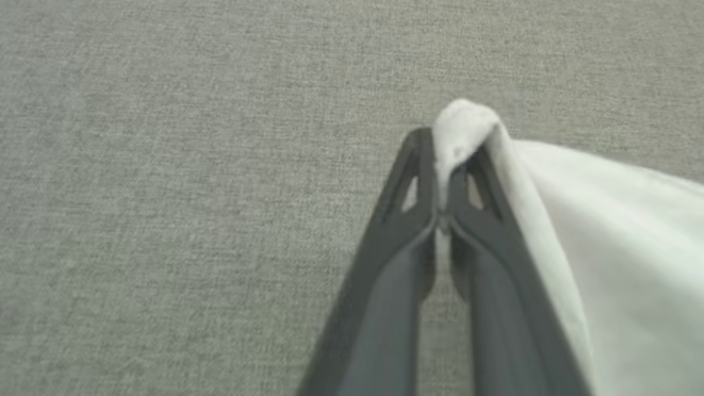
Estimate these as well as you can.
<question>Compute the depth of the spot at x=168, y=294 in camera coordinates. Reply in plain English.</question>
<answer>I'd say 157 mm.</answer>
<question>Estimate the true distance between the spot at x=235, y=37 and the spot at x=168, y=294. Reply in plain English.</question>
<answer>Roughly 103 mm.</answer>
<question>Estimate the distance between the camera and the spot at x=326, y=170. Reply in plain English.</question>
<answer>Depth: 175 mm.</answer>
